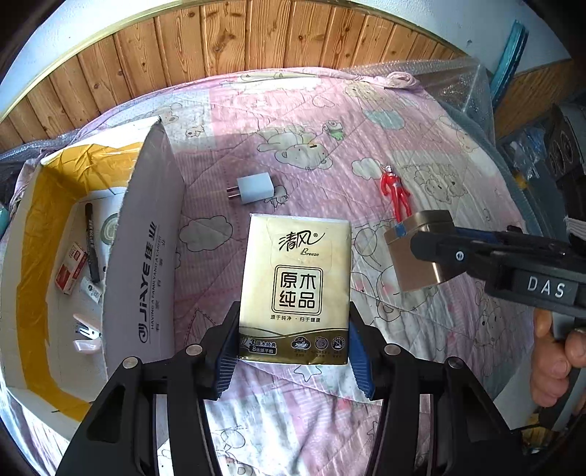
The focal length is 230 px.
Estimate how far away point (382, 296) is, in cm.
25.0
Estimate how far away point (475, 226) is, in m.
0.32
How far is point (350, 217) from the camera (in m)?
0.29
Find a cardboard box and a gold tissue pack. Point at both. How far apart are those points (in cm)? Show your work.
Cardboard box: at (125, 169), depth ~ 21.8 cm
Gold tissue pack: at (296, 286), depth ~ 10.3 cm
Offset in the image plane ~ 24.9 cm
Depth offset = 21.8 - 10.3 = 11.5 cm
Straight-line distance = sqrt(offset in the image plane**2 + depth offset**2) = sqrt(24.9**2 + 11.5**2) = 27.4 cm
